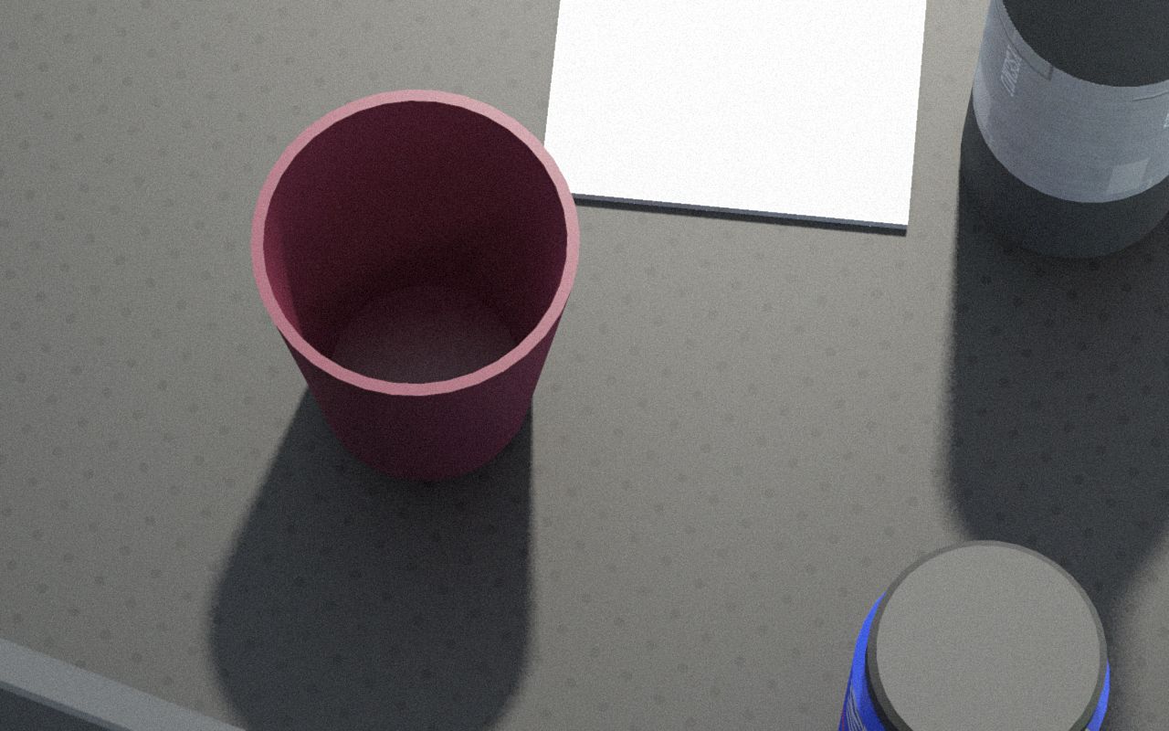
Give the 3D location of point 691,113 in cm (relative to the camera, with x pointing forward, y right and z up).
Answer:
(127.0, 2.9, 6.8)

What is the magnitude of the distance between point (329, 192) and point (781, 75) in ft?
0.49

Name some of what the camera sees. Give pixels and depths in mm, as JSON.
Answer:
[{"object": "cup", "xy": [417, 274], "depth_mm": 1246}]

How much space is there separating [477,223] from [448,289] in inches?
1.63

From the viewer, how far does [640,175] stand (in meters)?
1.26

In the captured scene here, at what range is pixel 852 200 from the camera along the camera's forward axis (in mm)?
1262

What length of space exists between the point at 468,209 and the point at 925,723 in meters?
0.19

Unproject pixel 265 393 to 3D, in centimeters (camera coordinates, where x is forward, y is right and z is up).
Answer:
(124.6, -8.4, -0.7)

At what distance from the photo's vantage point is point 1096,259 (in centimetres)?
126.0

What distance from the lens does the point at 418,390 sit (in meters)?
1.14

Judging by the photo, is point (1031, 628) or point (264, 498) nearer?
point (1031, 628)

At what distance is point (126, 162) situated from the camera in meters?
1.27

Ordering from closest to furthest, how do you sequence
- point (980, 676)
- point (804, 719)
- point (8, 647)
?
point (8, 647) → point (980, 676) → point (804, 719)

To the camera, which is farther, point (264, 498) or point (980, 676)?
point (264, 498)

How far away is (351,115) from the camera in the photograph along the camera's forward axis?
1165 millimetres

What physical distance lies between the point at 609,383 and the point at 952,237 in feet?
0.33

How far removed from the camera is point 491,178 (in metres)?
1.19

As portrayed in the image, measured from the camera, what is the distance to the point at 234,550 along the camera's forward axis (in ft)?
4.04
